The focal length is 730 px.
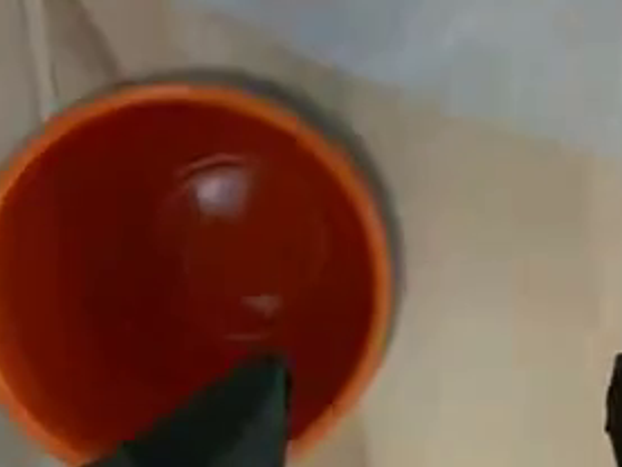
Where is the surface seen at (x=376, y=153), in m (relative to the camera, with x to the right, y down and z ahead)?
(0.021, -0.025, 0.233)

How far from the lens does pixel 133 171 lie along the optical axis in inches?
8.05

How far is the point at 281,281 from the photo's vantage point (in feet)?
0.763

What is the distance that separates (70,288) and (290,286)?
0.067 meters

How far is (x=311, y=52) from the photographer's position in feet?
0.753

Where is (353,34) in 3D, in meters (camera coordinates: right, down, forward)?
(0.014, -0.061, 0.228)

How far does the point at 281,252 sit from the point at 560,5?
4.60 inches

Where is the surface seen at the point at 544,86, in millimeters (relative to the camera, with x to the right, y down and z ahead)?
(75, -47, 228)

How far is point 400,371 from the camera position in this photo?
0.795 feet

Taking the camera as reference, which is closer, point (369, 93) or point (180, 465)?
point (180, 465)

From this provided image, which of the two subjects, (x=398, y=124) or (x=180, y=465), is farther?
(x=398, y=124)

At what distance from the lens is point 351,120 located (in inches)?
9.13

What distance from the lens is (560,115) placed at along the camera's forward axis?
0.751 ft

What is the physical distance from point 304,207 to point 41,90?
87 mm

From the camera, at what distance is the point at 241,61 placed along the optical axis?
0.758ft

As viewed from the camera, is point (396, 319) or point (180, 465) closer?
point (180, 465)

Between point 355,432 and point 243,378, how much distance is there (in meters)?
0.159

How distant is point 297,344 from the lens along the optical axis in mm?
226

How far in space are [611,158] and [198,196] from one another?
0.133 m

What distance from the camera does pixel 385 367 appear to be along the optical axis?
242 millimetres
